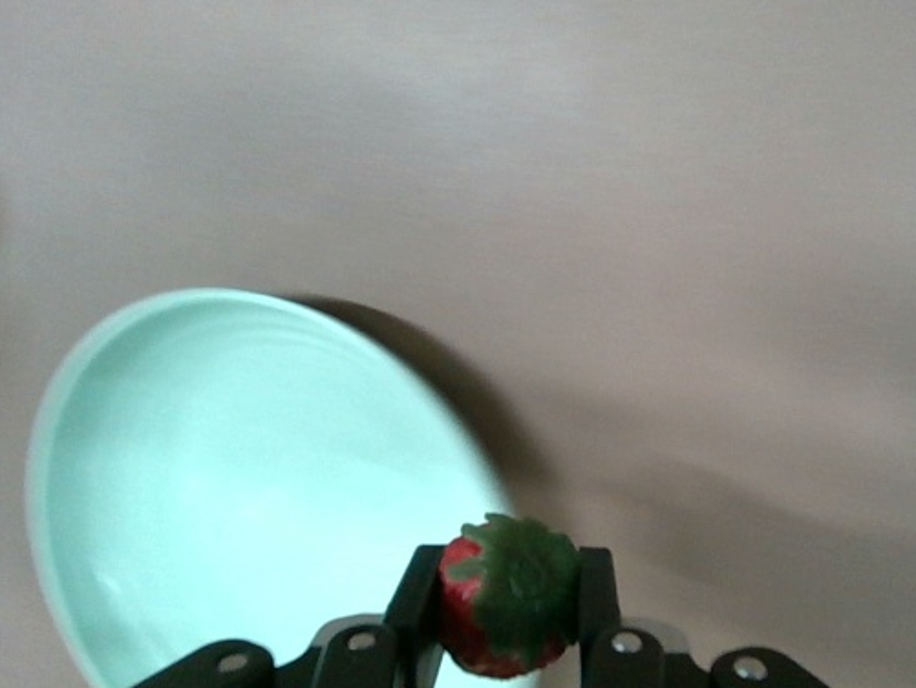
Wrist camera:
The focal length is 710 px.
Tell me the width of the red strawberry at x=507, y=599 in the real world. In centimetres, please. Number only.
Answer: 2.7
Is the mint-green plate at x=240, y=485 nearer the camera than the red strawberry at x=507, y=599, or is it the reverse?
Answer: red strawberry
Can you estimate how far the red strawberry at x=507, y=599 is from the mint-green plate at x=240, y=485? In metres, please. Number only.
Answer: 0.168
